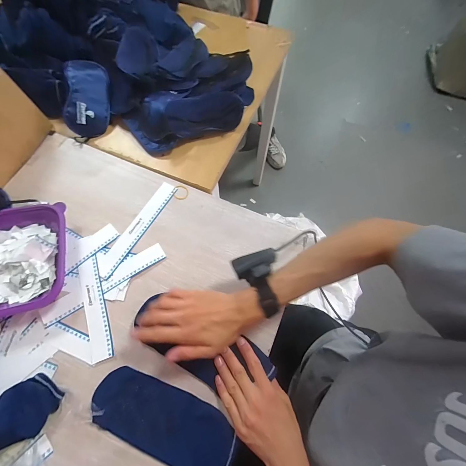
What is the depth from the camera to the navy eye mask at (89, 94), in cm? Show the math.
Edge pixels: (90, 61), (87, 138)
Actual size across the view ≈ 17.5 cm
Size in the image = sqrt((90 - 87)^2 + (138 - 61)^2) = 77 px
Focal length ≈ 240 px
Depth = focal length * actual size / size in the image = 240 * 17.5 / 77 = 54.5 cm
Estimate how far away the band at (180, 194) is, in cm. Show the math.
Edge pixels: (173, 193), (188, 193)
Actual size across the view ≈ 3.1 cm
Size in the image = 188 - 173 = 15 px
Depth = focal length * actual size / size in the image = 240 * 3.1 / 15 = 49.6 cm
